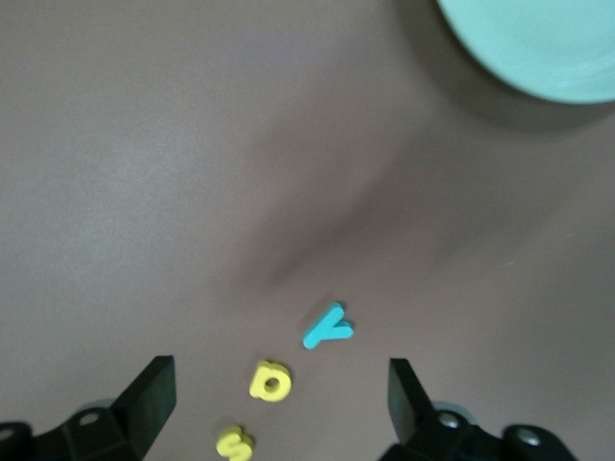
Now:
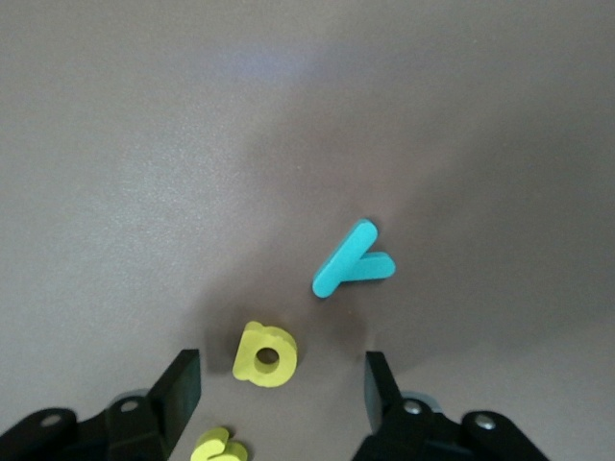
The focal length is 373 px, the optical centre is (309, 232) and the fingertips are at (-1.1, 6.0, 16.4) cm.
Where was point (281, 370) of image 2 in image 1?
[280, 391]
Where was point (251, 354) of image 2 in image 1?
[262, 381]
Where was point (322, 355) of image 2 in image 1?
[306, 382]
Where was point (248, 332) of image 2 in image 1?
[262, 368]
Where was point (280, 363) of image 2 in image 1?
[280, 387]
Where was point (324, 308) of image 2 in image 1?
[309, 355]
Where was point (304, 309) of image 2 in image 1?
[296, 354]
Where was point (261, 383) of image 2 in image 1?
[267, 399]
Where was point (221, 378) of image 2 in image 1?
[239, 395]
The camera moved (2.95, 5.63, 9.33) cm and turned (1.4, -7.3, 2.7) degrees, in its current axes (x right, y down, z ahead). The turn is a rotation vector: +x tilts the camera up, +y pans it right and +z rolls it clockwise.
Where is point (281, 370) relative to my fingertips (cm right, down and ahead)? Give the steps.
In image 1: (280, 391)
Lens distortion: small
Without the rotation = (280, 391) rotated by (-1.4, 7.3, -2.7) degrees = (335, 402)
Disparity in x = 335 − 281 = 54 px
Pixels from centre = 335 − 309 = 26 px
Depth = (focal length × move right − pixels from centre × move ahead) ÷ disparity = (373 × 2.95 − 26 × 9.33) ÷ 54 = (1100.35 − 242.58) ÷ 54 = 857.77 ÷ 54 = 15.9 cm
Right of the camera = (x − centre x) × depth ÷ focal length = (281 − 309) × 15.9 ÷ 373 = -1.2 cm
Down from the camera = (y − centre y) × depth ÷ focal length = (370 − 232) × 15.9 ÷ 373 = 5.9 cm
Offset = (right, down, depth) − fingertips = (-1.2, 5.9, 15.9) − (-1.1, 6.0, 16.4) = (-0.1, -0.1, -0.5) cm
Is that point where the fingertips would close? yes
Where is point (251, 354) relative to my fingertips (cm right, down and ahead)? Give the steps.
In image 1: (262, 381)
Lens distortion: small
Without the rotation = (262, 381) rotated by (-1.4, 7.3, -2.7) degrees = (317, 392)
Disparity in x = 317 − 251 = 66 px
Pixels from centre = 317 − 309 = 8 px
Depth = (focal length × move right − pixels from centre × move ahead) ÷ disparity = (373 × 2.95 − 8 × 9.33) ÷ 66 = (1100.35 − 74.64) ÷ 66 = 1025.71 ÷ 66 = 15.5 cm
Right of the camera = (x − centre x) × depth ÷ focal length = (251 − 309) × 15.5 ÷ 373 = -2.4 cm
Down from the camera = (y − centre y) × depth ÷ focal length = (354 − 232) × 15.5 ÷ 373 = 5.1 cm
Offset = (right, down, depth) − fingertips = (-2.4, 5.1, 15.5) − (-1.1, 6.0, 16.4) = (-1.3, -0.9, -0.9) cm
Is that point where the fingertips would close? yes
